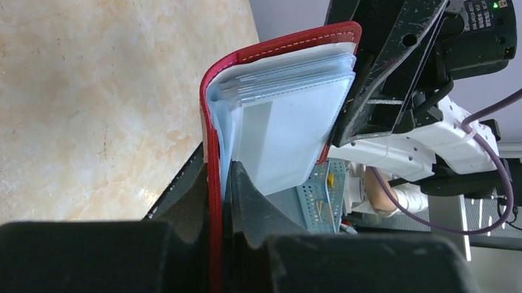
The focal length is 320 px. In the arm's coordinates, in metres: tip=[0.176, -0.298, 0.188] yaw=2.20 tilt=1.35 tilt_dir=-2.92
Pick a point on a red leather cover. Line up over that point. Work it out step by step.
Red leather cover: at (345, 31)
Going straight down, the gripper lands at: (16, 180)
Error right in the image ≈ 0.001 m
Error up in the image ≈ 0.055 m
Image right, in the arm's axes = (cos(yaw), sin(yaw)) = (cos(2.20), sin(2.20)) = (-0.589, 0.808)
Image up, in the arm's axes = (-sin(yaw), cos(yaw)) = (-0.808, -0.589)
Move = error right × image right + error up × image up = 0.001 × (-0.589, 0.808) + 0.055 × (-0.808, -0.589) = (-0.045, -0.032) m
New position = tip + move = (0.176, -0.298) + (-0.045, -0.032) = (0.131, -0.330) m
Length of the move = √((-0.045)² + (-0.032)²) = 0.055 m
Lined up to begin with (within 0.02 m)? 0.055 ≥ 0.02, so no
